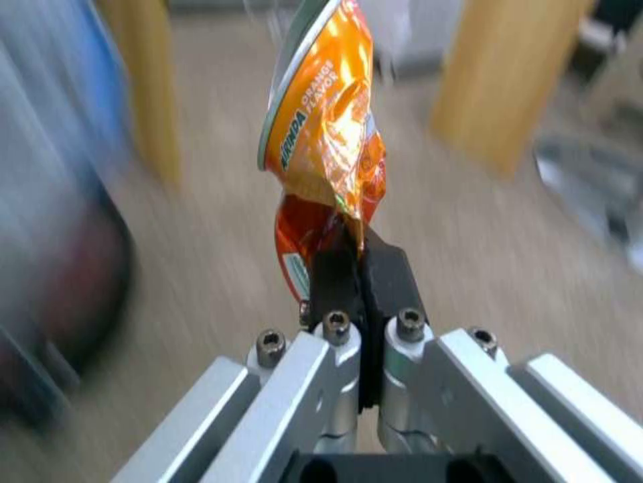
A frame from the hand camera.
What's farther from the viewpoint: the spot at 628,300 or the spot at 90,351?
spot at 628,300

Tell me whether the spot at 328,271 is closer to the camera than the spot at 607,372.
Yes

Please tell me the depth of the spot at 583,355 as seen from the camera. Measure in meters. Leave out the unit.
0.424

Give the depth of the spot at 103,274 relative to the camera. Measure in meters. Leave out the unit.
0.328

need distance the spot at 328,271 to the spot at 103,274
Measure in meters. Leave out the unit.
0.309

